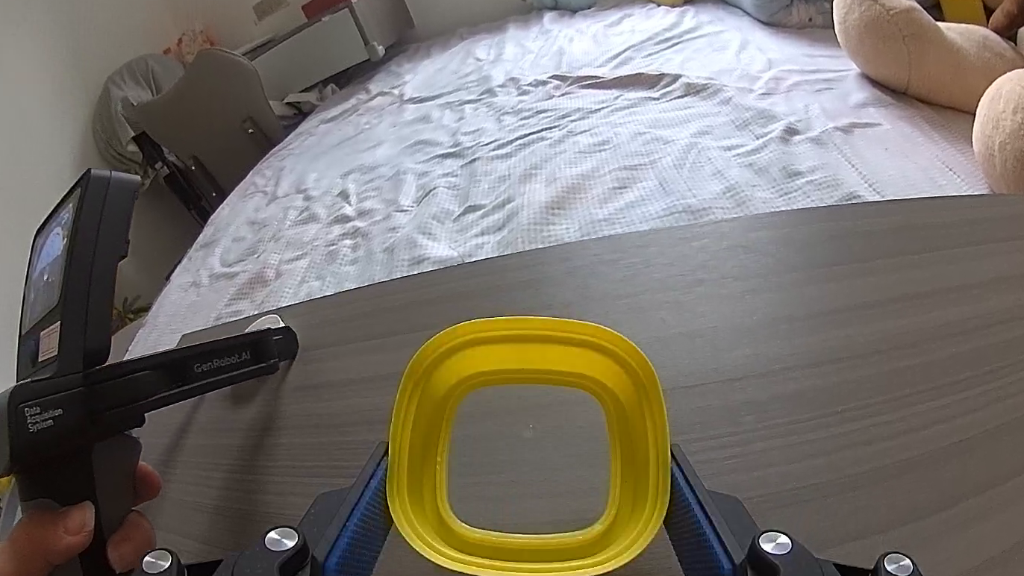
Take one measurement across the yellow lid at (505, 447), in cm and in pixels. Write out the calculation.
Actual size ≈ 7.0 cm
Edge pixels: (389, 445), (669, 451)
Size in the image = sqrt((669 - 389)^2 + (451 - 445)^2) = 280 px
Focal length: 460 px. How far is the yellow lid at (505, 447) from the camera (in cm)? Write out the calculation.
Depth = focal length * actual size / size in the image = 460 * 7.0 / 280 = 11.5 cm
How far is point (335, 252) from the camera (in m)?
0.498
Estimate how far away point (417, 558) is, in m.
0.141
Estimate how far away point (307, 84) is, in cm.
115.5
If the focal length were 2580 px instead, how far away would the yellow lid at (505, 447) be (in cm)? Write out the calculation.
Depth = focal length * actual size / size in the image = 2580 * 7.0 / 280 = 64.5 cm
